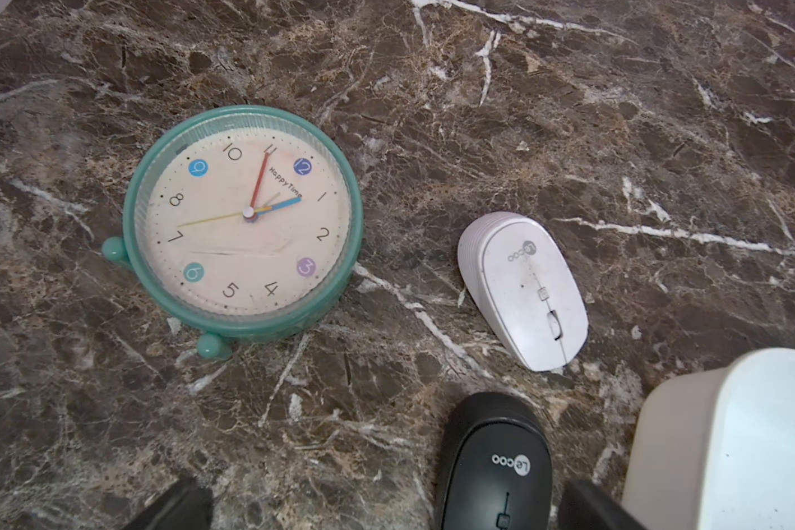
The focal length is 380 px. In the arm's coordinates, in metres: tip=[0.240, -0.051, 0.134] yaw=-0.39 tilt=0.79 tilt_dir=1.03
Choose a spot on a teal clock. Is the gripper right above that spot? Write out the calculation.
Teal clock: pixel (241, 239)
Where the gripper would land: (350, 452)
Offset right in the image ~ -0.064 m
Offset up in the image ~ 0.103 m
Image right, in the arm's axes = (cos(yaw), sin(yaw)) = (cos(-0.39), sin(-0.39)) = (0.925, -0.380)
Image up, in the arm's axes = (-sin(yaw), cos(yaw)) = (0.380, 0.925)
Move = offset right * image right + offset up * image up = -0.064 * (0.925, -0.380) + 0.103 * (0.380, 0.925) = (-0.020, 0.120) m
Goal = tip + move = (0.240, -0.051) + (-0.020, 0.120) = (0.220, 0.069) m
Distance to move = sqrt((-0.020)**2 + 0.120**2) = 0.122 m
Lined up (within 0.02 m)? 0.122 >= 0.02, so no
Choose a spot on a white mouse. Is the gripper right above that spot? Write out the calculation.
White mouse: pixel (514, 267)
Where the gripper would land: (350, 452)
Offset right in the image ~ 0.090 m
Offset up in the image ~ 0.096 m
Image right, in the arm's axes = (cos(yaw), sin(yaw)) = (cos(-0.39), sin(-0.39)) = (0.925, -0.380)
Image up, in the arm's axes = (-sin(yaw), cos(yaw)) = (0.380, 0.925)
Move = offset right * image right + offset up * image up = 0.090 * (0.925, -0.380) + 0.096 * (0.380, 0.925) = (0.120, 0.055) m
Goal = tip + move = (0.240, -0.051) + (0.120, 0.055) = (0.360, 0.004) m
Distance to move = sqrt(0.120**2 + 0.055**2) = 0.132 m
Lined up (within 0.02 m)? 0.132 >= 0.02, so no
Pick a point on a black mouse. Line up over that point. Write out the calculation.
Black mouse: pixel (495, 473)
Where the gripper would land: (350, 452)
Offset right in the image ~ 0.070 m
Offset up in the image ~ -0.008 m
Image right, in the arm's axes = (cos(yaw), sin(yaw)) = (cos(-0.39), sin(-0.39)) = (0.925, -0.380)
Image up, in the arm's axes = (-sin(yaw), cos(yaw)) = (0.380, 0.925)
Move = offset right * image right + offset up * image up = 0.070 * (0.925, -0.380) + (-0.008) * (0.380, 0.925) = (0.062, -0.034) m
Goal = tip + move = (0.240, -0.051) + (0.062, -0.034) = (0.302, -0.085) m
Distance to move = sqrt(0.062**2 + (-0.034)**2) = 0.071 m
Lined up already (within 0.02 m)? 0.071 >= 0.02, so no
